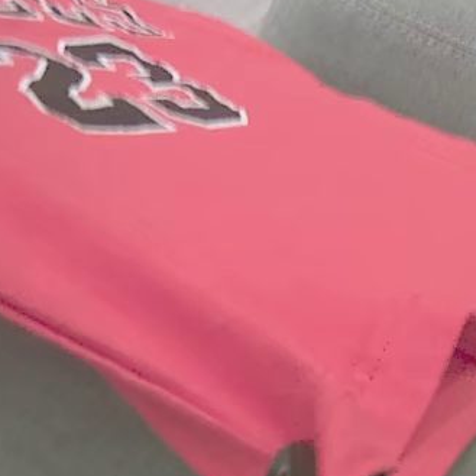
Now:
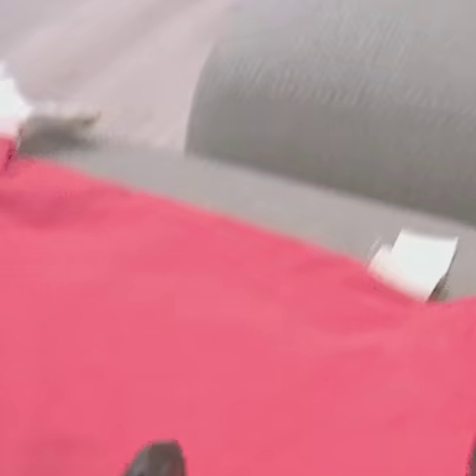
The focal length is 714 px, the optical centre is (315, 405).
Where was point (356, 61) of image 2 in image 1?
[457, 8]
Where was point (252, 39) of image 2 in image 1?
out of view
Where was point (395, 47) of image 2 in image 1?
out of view
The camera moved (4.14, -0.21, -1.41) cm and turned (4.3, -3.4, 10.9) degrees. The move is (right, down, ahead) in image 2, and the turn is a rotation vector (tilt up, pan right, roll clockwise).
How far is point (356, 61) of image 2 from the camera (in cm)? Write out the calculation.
In image 1: (457, 8)
Lens distortion: small
With the camera's turn undone = (457, 8) rotated by (-4.3, 3.4, -10.9) degrees = (424, 49)
Shift in x = 424 - 356 = 68 px
Pixels from centre = 424 - 315 = 109 px
Depth = (focal length * move right - pixels from centre * move ahead) / shift = (714 * 4.14 - 109 * (-1.41)) / 68 = (2955.96 - (-153.69)) / 68 = 3109.65 / 68 = 45.7 cm
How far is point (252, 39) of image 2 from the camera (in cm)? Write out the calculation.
In image 1: out of view, so can't triangulate
Depth ~ 49.2 cm
